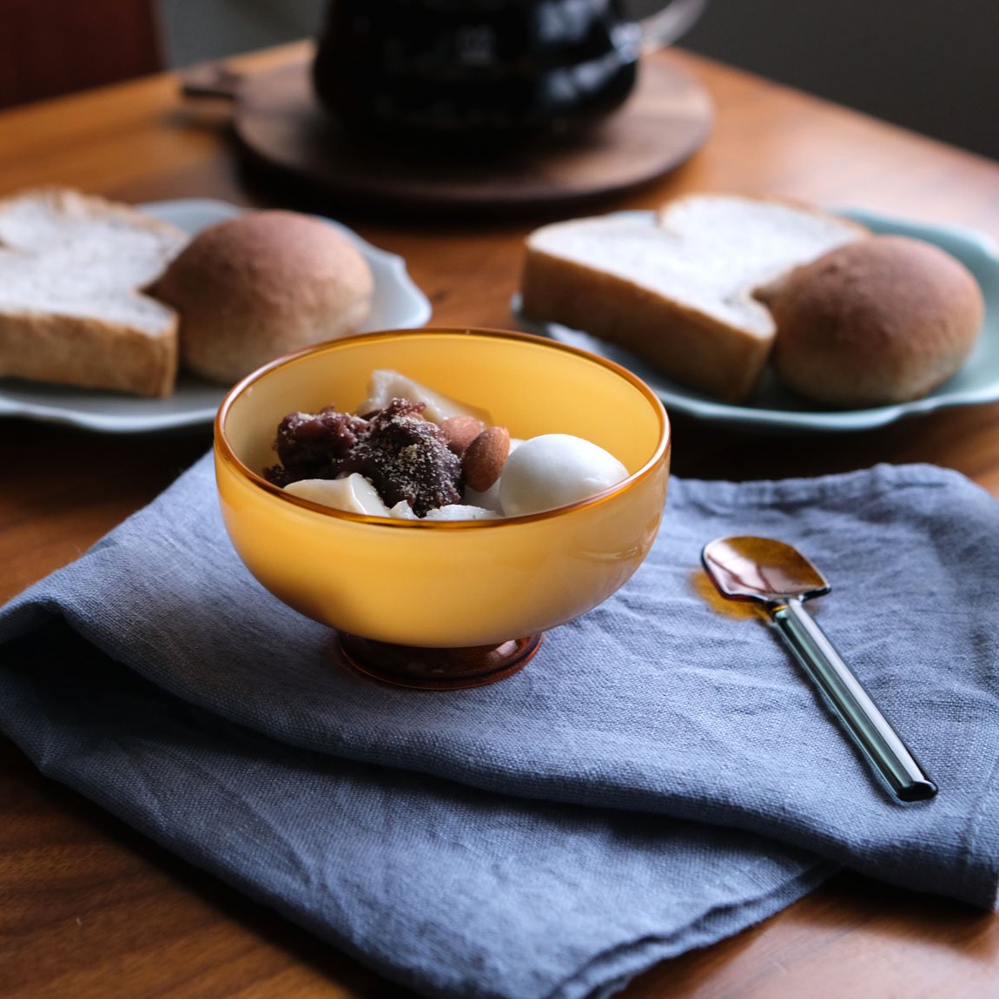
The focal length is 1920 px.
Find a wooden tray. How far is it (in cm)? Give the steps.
Pixel: (466, 181)
Opposite edges: (241, 150), (705, 138)
Apparent span = √((705 − 241)² + (150 − 138)²) = 464 px
Real span ≈ 20.2 cm
Depth = focal length × real span ÷ apparent span = 1920 × 20.2 ÷ 464 = 83.6 cm
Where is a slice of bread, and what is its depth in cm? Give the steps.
Pixel: (679, 281)
Opposite edges: (520, 293), (865, 233)
Apparent span = √((865 − 520)² + (293 − 233)²) = 350 px
Real span ≈ 12.6 cm
Depth = focal length × real span ÷ apparent span = 1920 × 12.6 ÷ 350 = 69.1 cm
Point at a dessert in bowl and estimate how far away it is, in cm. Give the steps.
Pixel: (446, 560)
Opposite edges: (227, 525), (666, 480)
Apparent span = √((666 − 227)² + (525 − 480)²) = 441 px
Real span ≈ 11.2 cm
Depth = focal length × real span ÷ apparent span = 1920 × 11.2 ÷ 441 = 48.8 cm
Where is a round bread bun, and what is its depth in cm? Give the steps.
Pixel: (264, 291)
Opposite edges: (180, 314), (366, 261)
Apparent span = √((366 − 180)² + (314 − 261)²) = 193 px
Real span ≈ 6.7 cm
Depth = focal length × real span ÷ apparent span = 1920 × 6.7 ÷ 193 = 66.7 cm
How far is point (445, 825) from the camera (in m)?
0.468
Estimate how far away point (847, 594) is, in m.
0.540
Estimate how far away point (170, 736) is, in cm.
49.3
